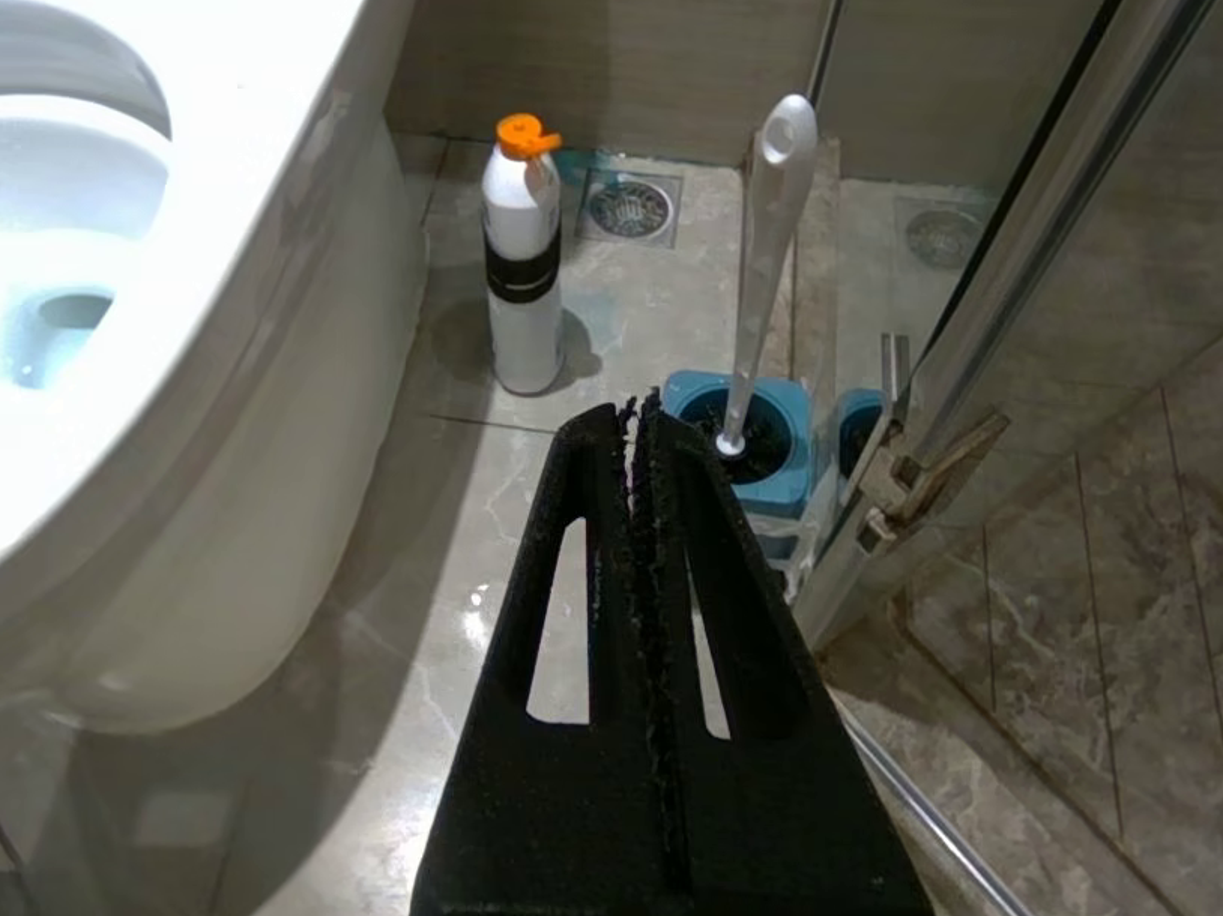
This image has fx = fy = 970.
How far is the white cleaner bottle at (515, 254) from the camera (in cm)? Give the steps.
Real span: about 5.6 cm
Edge pixels: (485, 255), (559, 253)
Span in the image = sqrt((559 - 485)^2 + (255 - 253)^2) = 74 px
Distance from the camera = focal length * real span / span in the image = 970 * 5.6 / 74 = 73.4 cm
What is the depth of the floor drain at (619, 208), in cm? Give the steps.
Real span: about 8.6 cm
Edge pixels: (588, 208), (670, 208)
Span in the image = 670 - 588 = 82 px
Distance from the camera = focal length * real span / span in the image = 970 * 8.6 / 82 = 101.7 cm
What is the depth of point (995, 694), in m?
0.718
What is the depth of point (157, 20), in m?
0.507
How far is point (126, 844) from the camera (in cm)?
70.1
